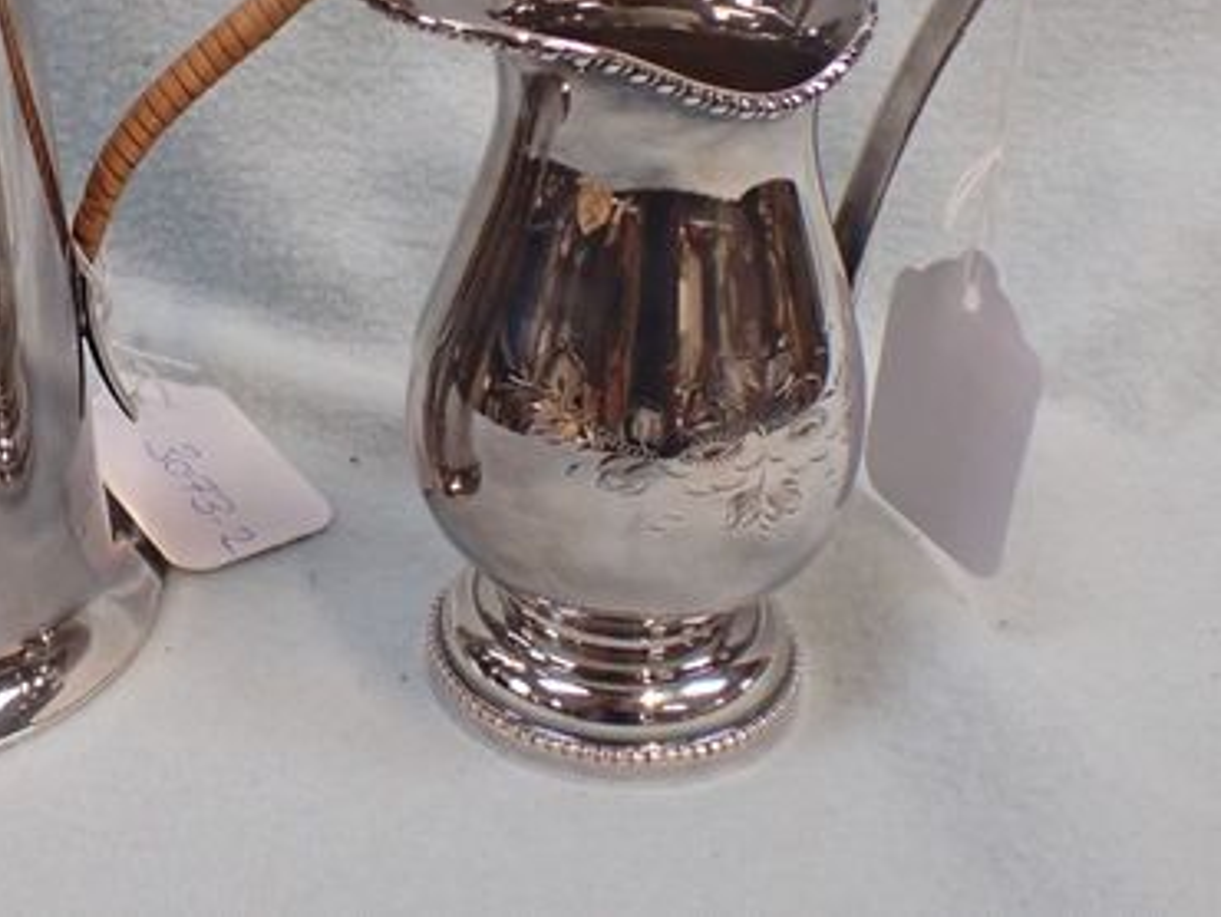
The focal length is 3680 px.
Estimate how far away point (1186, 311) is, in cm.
70.4
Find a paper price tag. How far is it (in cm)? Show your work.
Location: (955, 407)
Edge pixels: (952, 262), (961, 565)
Size in pixels = √((961 − 952)² + (565 − 262)²) = 303 px
Actual size ≈ 5.1 cm
Depth = focal length × actual size / size in pixels = 3680 × 5.1 / 303 = 61.9 cm
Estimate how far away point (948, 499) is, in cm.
62.2
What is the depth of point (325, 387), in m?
0.708
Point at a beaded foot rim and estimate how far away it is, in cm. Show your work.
Location: (595, 750)
Edge pixels: (440, 697), (770, 743)
Size in pixels = √((770 − 440)² + (743 − 697)²) = 333 px
Actual size ≈ 5.4 cm
Depth = focal length × actual size / size in pixels = 3680 × 5.4 / 333 = 59.7 cm
